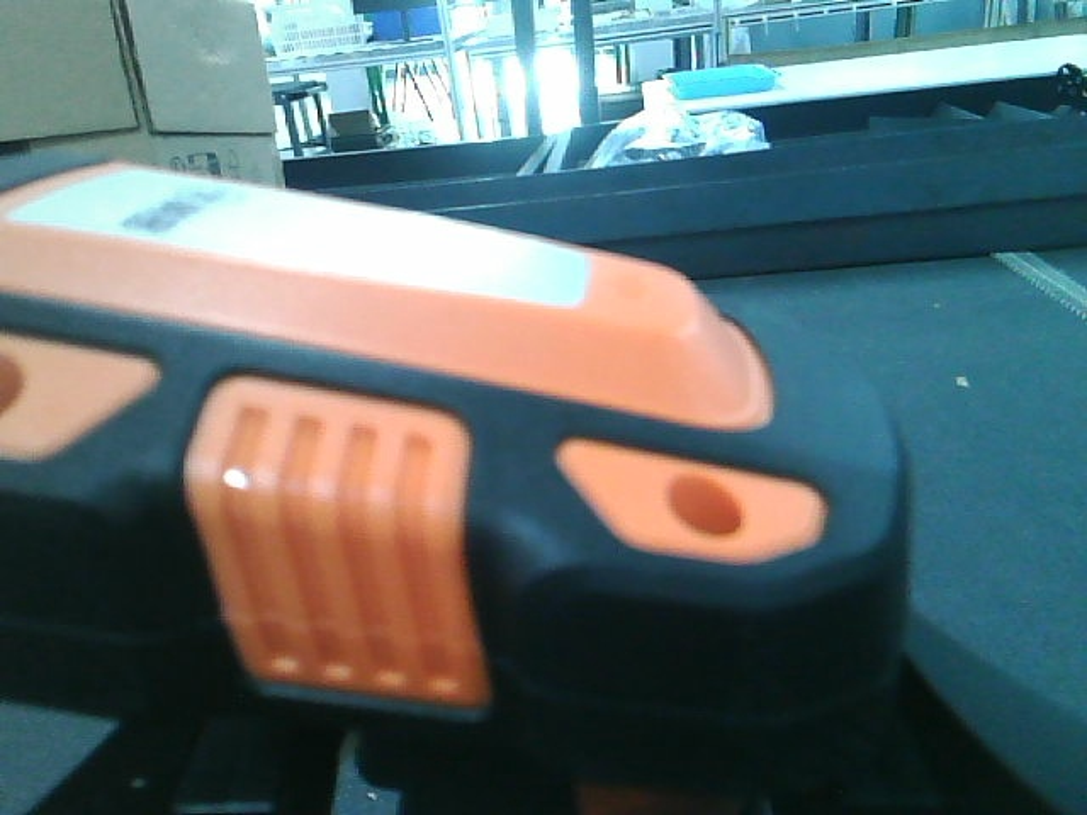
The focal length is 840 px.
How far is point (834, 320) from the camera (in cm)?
60.0
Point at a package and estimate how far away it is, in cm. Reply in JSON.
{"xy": [663, 134], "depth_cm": 140.8}
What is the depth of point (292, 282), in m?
0.073
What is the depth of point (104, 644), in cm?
6.5
